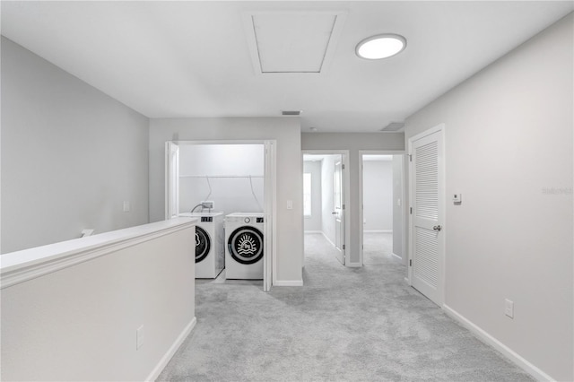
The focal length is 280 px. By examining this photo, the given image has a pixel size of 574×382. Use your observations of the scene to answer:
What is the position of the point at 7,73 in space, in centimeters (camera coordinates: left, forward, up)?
(192, 190, 81)

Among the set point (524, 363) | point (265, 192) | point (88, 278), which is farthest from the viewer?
point (265, 192)

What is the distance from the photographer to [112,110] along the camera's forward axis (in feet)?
10.3

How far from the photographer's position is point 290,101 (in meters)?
3.25

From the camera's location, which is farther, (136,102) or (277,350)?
(136,102)

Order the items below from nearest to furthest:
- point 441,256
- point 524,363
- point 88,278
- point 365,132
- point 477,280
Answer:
point 88,278 → point 524,363 → point 477,280 → point 441,256 → point 365,132

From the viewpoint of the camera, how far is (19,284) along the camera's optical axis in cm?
91

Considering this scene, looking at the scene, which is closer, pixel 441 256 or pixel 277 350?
pixel 277 350

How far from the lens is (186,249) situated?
2434mm

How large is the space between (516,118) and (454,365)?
1874mm

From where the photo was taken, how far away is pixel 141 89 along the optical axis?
2848 mm

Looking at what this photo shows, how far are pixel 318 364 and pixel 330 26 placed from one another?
2.35m

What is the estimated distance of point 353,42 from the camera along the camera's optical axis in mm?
1966

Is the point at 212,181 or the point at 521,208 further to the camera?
the point at 212,181

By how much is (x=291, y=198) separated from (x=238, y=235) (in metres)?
1.04

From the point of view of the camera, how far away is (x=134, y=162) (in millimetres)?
3596

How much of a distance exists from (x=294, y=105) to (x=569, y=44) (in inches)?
92.7

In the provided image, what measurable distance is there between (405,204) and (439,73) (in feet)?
8.50

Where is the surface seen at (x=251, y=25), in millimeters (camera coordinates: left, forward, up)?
(224, 1748, 1044)

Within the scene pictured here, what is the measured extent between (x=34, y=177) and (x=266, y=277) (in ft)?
8.50

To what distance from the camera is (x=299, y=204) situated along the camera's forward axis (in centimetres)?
389

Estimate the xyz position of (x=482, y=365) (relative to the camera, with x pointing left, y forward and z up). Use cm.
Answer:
(-143, 202, -127)

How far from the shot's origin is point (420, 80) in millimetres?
2623
